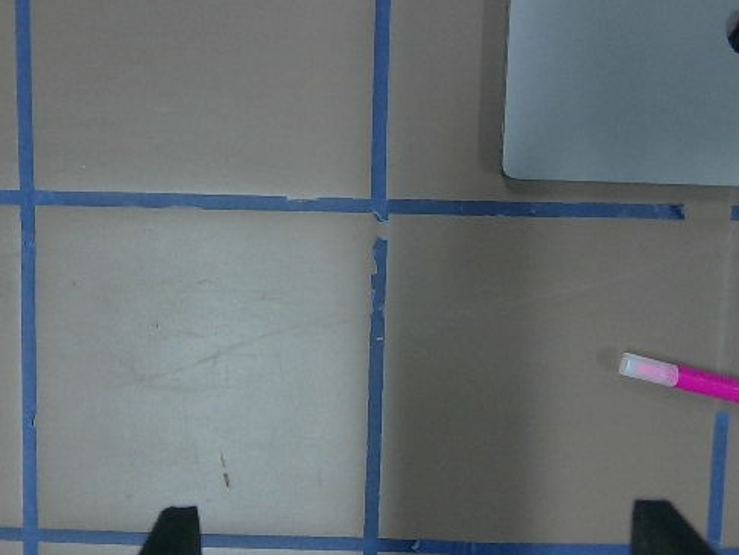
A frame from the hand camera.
distance camera the spot at 716,488
Answer in a sentence.
Its depth is about 499 mm.
For this image, determine the depth of the spot at 464,136. Tell me briefly.
Around 472 mm.
Would you say the spot at 536,481 sits under 1000 mm away from the camera? Answer yes or no.
Yes.
The spot at 41,186 — depth? Answer in a sentence.
The depth is 474 mm.
